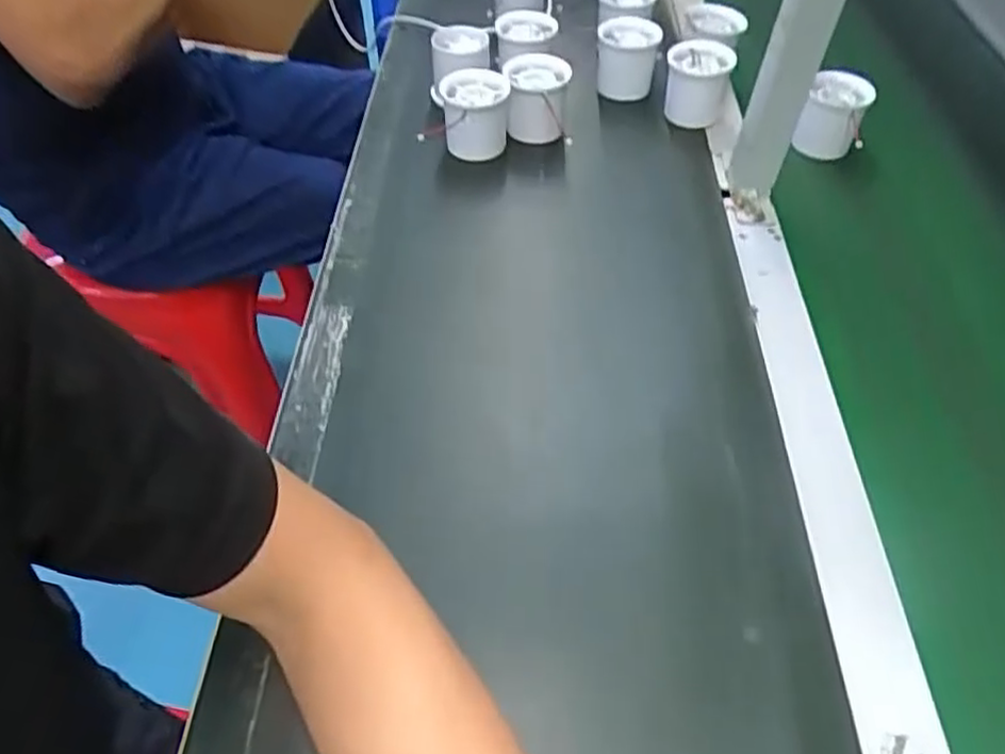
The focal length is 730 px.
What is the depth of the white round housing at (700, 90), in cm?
64.8
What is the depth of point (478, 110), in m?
0.575
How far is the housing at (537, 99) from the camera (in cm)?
61.5
